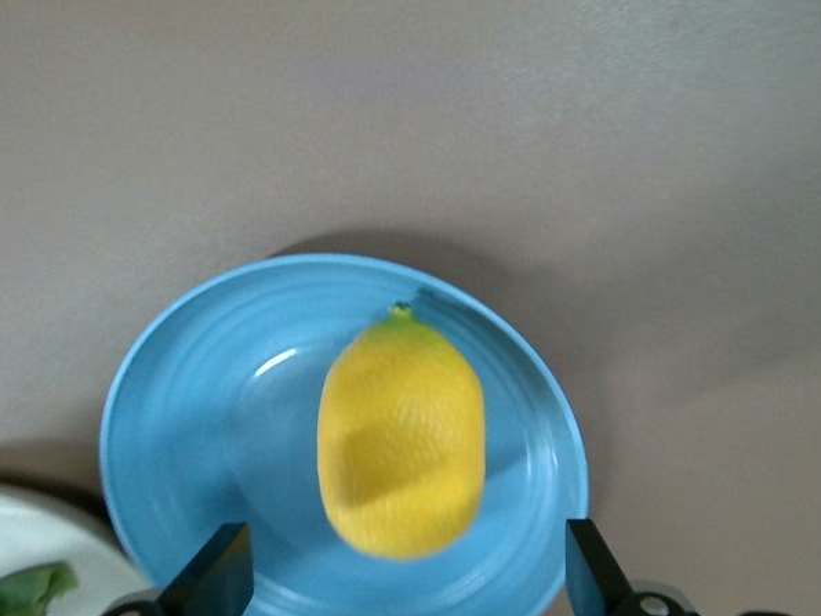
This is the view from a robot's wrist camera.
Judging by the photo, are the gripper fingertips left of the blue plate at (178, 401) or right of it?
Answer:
Right.
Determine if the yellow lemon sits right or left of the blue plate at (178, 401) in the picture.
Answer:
Right.
